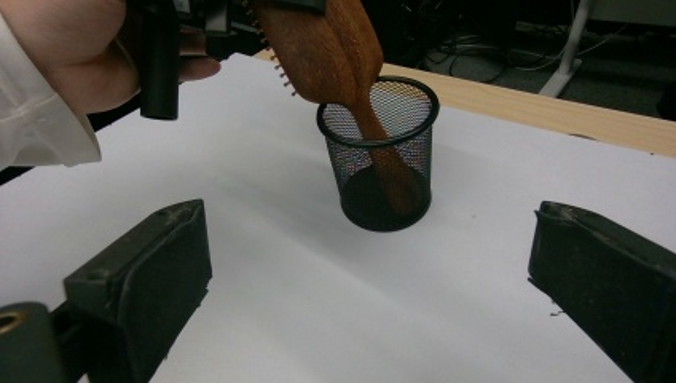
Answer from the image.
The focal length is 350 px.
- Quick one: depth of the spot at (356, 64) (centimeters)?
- 25.9 centimeters.
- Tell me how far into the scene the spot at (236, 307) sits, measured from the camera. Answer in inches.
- 10.6 inches.
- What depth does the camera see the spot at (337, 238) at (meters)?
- 0.298 meters.
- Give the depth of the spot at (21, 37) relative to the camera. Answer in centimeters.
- 19.1 centimeters.
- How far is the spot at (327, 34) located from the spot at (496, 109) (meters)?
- 0.266 meters.
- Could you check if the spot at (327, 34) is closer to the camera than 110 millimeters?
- No.
